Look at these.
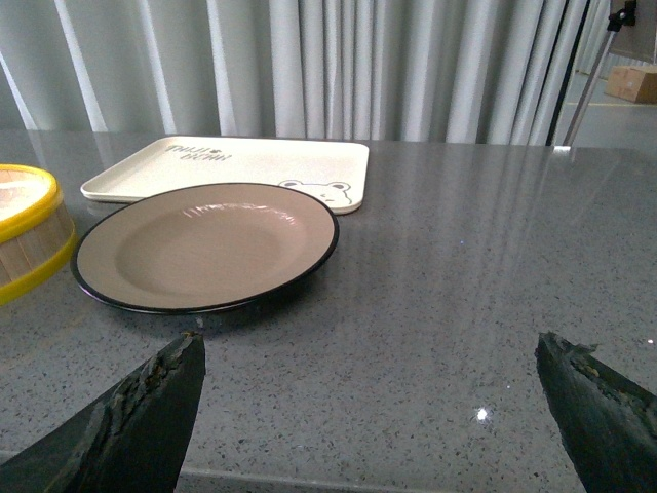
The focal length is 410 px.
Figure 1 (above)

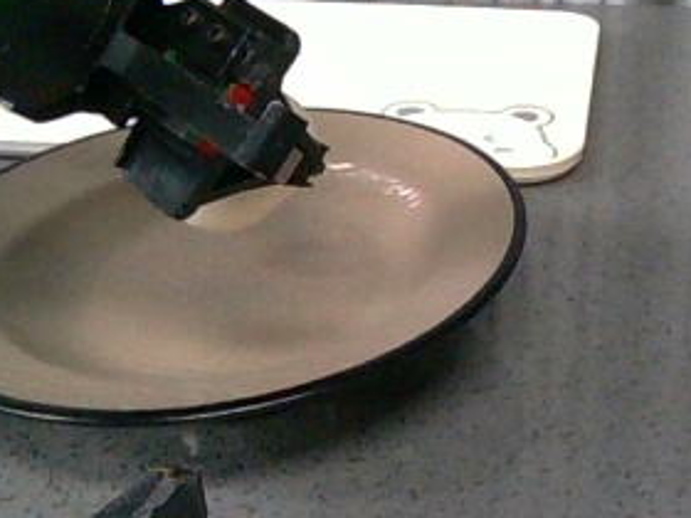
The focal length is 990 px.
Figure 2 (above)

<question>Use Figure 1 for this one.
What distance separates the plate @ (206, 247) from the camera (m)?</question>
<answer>Looks like 0.394 m.</answer>
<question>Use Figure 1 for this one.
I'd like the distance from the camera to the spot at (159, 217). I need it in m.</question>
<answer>Its depth is about 0.412 m.</answer>
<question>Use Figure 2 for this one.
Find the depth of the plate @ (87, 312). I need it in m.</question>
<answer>0.381 m.</answer>
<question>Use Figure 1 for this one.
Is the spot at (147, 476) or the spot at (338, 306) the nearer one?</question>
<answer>The spot at (147, 476), it seems.</answer>
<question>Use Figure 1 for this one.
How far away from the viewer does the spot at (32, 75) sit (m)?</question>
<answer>About 0.809 m.</answer>
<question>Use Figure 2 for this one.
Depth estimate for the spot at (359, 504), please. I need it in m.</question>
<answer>Looks like 0.307 m.</answer>
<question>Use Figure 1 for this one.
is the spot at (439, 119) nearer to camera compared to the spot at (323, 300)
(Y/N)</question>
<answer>N</answer>
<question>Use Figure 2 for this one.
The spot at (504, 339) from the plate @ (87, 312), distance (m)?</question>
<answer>Best guess: 0.156 m.</answer>
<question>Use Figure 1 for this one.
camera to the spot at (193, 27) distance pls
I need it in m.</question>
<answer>0.756 m or so.</answer>
